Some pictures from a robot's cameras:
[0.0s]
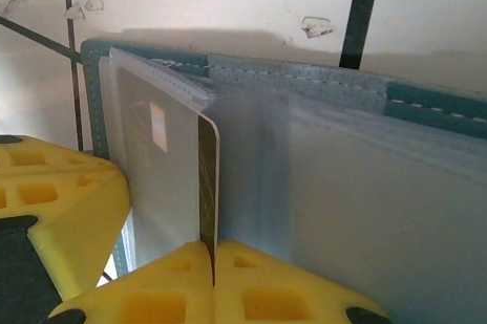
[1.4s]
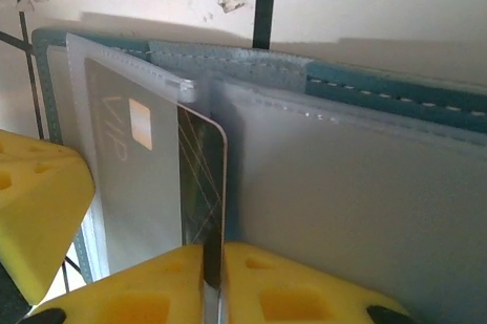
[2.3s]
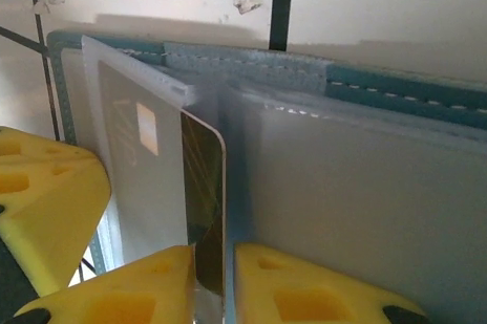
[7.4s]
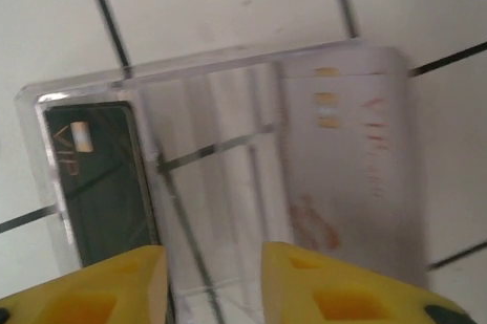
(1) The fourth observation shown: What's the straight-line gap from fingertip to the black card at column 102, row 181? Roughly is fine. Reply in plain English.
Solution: The black card at column 102, row 181 is located 57 mm from the end effector's fingertips.
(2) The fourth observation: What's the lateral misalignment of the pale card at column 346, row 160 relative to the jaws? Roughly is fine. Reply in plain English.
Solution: The side offset from the fingertips to the pale card at column 346, row 160 works out to 43 mm right.
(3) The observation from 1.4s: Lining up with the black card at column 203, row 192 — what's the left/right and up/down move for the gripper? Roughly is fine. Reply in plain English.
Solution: The alignment correction needed for the black card at column 203, row 192 in the gripper's own frame is 2 mm left and 19 mm up.
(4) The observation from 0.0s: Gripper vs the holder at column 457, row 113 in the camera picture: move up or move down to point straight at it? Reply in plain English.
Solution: In the camera picture, the jaws need to travel toward the holder at column 457, row 113 by going up.
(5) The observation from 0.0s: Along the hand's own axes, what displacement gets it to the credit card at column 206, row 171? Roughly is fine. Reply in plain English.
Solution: The fingertips will meet the credit card at column 206, row 171 after a gripper-frame move of 2 mm left, 23 mm up and 3 mm forward.
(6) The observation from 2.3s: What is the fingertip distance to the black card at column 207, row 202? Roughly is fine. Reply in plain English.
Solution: The gap between the jaw tips and the black card at column 207, row 202 is about 18 mm.
